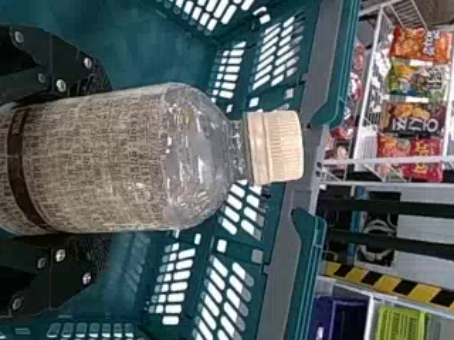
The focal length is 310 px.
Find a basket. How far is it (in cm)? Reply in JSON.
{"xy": [400, 322], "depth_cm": 141.9}
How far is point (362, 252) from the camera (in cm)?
200.5
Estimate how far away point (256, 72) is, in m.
0.379
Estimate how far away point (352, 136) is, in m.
1.367
